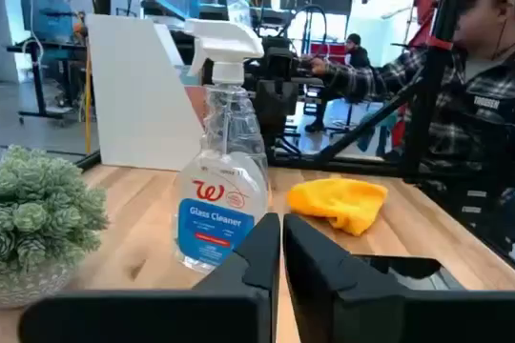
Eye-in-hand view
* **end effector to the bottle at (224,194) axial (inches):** 8.2
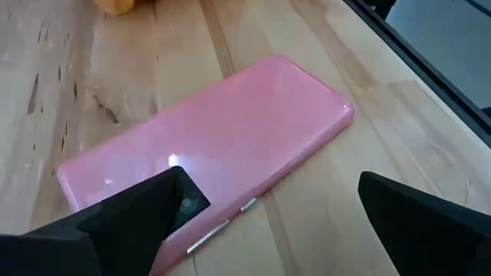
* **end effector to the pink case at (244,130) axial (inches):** 1.1
